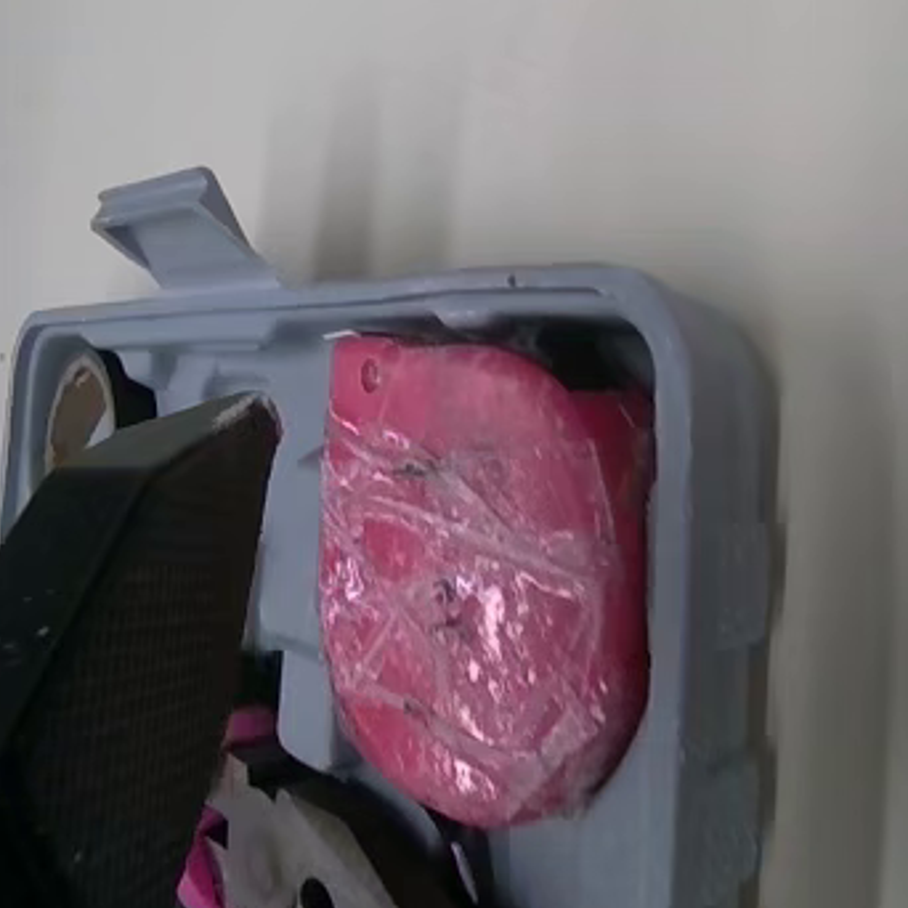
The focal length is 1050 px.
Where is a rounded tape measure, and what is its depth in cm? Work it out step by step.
Location: (479, 606)
Opposite edges: (478, 827), (489, 346)
Apparent size = √((489 - 478)² + (827 - 346)²) = 481 px
Actual size ≈ 5.4 cm
Depth = focal length × actual size / apparent size = 1050 × 5.4 / 481 = 11.8 cm
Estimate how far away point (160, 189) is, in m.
0.156
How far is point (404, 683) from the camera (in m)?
0.126
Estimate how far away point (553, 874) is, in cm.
13.2
